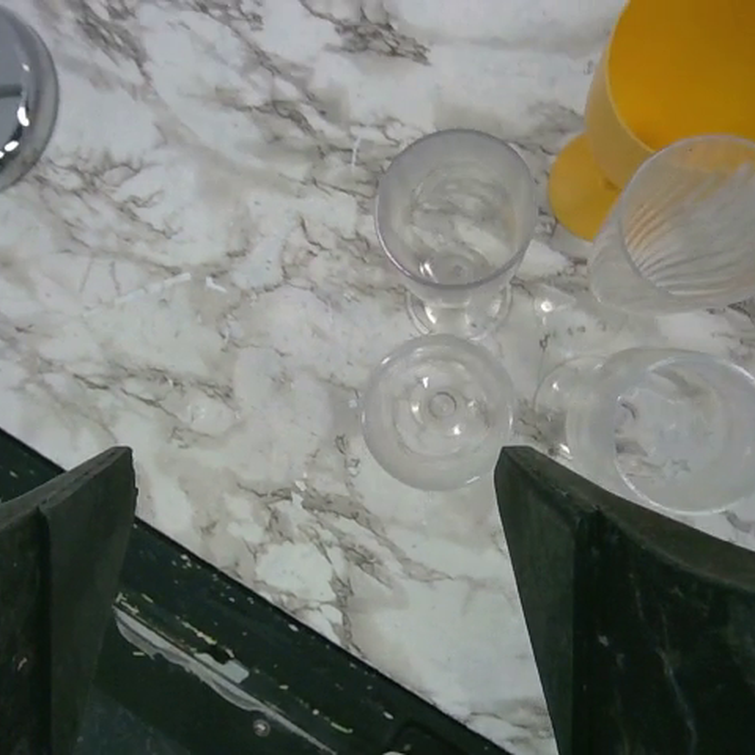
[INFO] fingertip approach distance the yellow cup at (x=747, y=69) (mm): 177
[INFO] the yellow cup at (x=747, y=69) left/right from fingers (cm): 17.7 right
